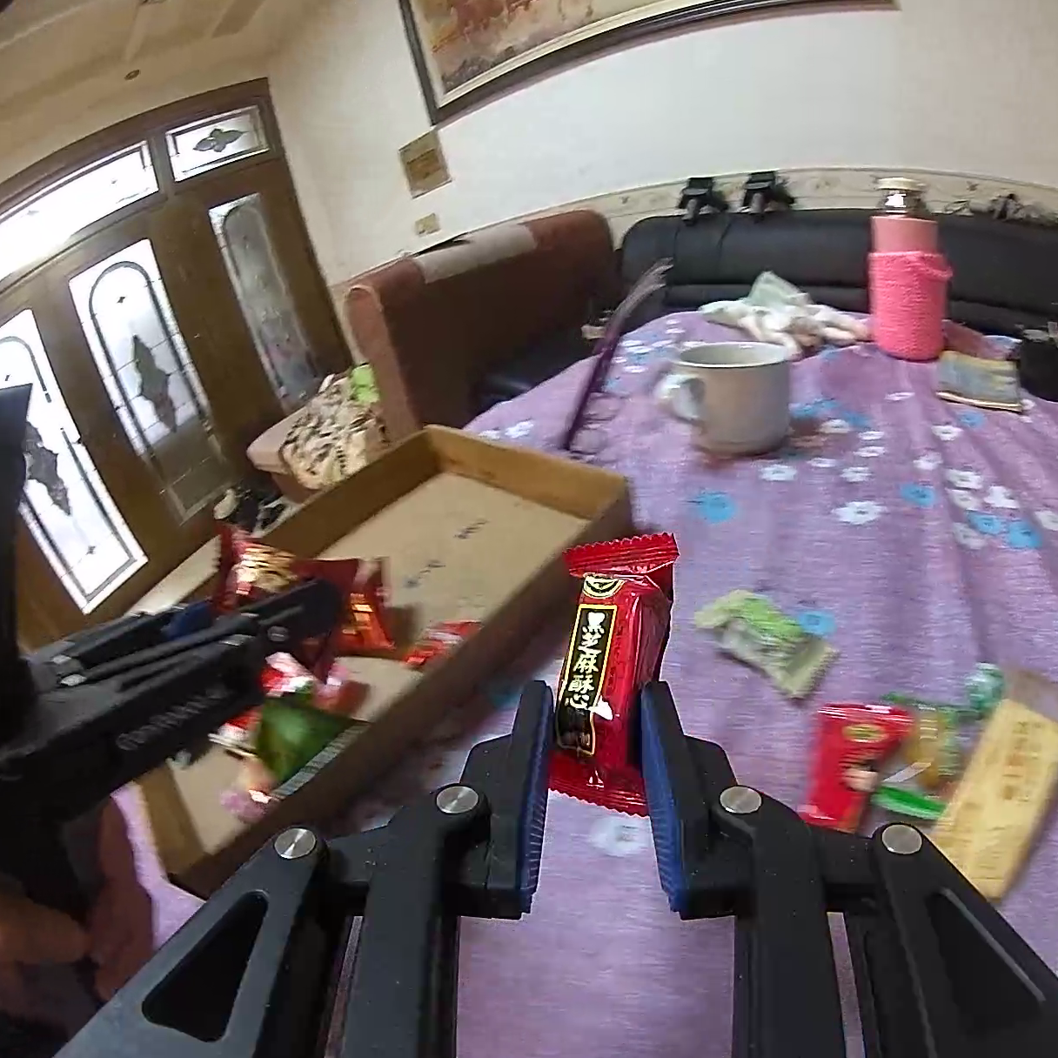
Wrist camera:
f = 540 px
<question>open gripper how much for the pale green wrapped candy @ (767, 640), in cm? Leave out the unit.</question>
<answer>2.7</answer>
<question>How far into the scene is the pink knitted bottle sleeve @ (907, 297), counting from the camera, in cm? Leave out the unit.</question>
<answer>41.0</answer>
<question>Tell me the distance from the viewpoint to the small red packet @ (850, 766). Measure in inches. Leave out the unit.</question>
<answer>6.1</answer>
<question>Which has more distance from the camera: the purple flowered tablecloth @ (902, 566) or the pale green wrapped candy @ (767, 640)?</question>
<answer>purple flowered tablecloth</answer>
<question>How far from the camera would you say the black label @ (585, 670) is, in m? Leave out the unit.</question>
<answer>0.124</answer>
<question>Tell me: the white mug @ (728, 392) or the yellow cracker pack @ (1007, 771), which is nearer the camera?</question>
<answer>yellow cracker pack</answer>
